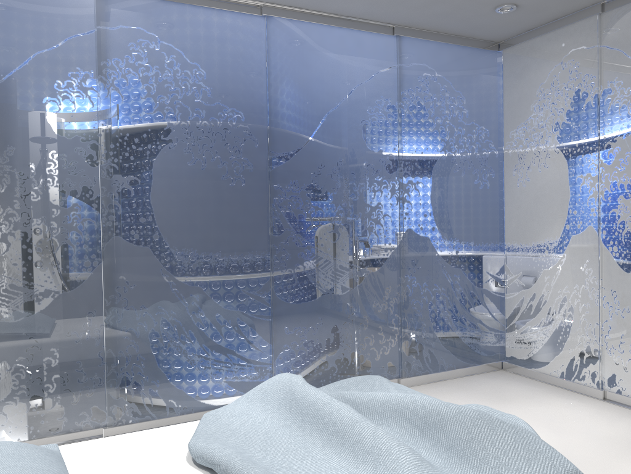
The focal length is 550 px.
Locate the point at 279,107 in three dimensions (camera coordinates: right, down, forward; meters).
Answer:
(-0.25, -0.88, 3.72)

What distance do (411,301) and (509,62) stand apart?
2.12m

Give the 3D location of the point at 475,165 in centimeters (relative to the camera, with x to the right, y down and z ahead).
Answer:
(131, -59, 448)

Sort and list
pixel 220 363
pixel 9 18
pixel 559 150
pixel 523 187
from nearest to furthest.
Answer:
pixel 9 18 → pixel 220 363 → pixel 559 150 → pixel 523 187

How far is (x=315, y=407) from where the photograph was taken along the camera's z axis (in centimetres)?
216

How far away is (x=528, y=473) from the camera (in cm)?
170

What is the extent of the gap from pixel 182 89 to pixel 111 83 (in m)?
0.42

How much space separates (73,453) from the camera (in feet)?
6.80

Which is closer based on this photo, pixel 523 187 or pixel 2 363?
pixel 2 363

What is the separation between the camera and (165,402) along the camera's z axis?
344 centimetres

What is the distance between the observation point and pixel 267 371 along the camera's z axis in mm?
3741

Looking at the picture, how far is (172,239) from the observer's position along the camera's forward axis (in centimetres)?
344

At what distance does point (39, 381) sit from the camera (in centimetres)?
314

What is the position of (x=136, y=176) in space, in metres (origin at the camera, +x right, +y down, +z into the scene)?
(-1.09, -0.37, 3.34)

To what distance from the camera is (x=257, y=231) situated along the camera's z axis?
3694 mm

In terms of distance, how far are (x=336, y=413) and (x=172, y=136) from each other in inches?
83.6

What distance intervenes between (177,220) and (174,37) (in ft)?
3.76

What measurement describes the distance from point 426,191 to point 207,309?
6.24 ft

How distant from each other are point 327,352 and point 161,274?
1307 mm

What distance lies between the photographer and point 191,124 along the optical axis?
137 inches

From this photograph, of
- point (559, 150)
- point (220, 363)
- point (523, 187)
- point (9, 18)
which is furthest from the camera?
point (523, 187)

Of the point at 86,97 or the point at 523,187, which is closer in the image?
the point at 86,97

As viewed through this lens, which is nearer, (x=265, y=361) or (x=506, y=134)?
(x=265, y=361)
